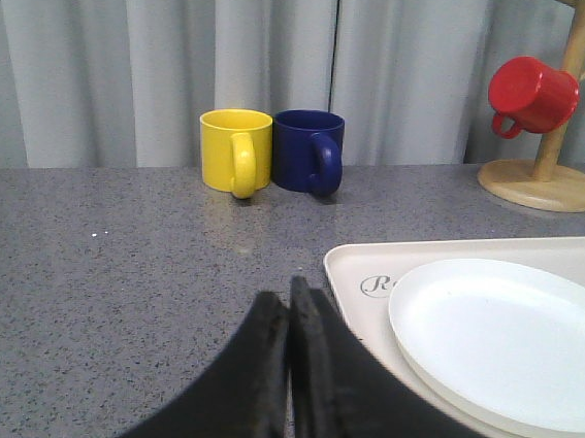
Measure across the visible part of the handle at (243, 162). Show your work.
Actual size ≈ 7.5 cm
Opposite edges: (243, 198), (244, 133)
Apparent size = √((244 - 243)² + (198 - 133)²) = 65 px
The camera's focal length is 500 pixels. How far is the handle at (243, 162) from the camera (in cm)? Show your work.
Depth = focal length · actual size / apparent size = 500 · 7.5 / 65 = 57.7 cm
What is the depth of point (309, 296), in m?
0.113
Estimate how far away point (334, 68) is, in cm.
65.1
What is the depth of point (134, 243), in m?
0.499
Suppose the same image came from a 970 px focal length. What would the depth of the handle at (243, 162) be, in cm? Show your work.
Depth = focal length · actual size / apparent size = 970 · 7.5 / 65 = 111.9 cm
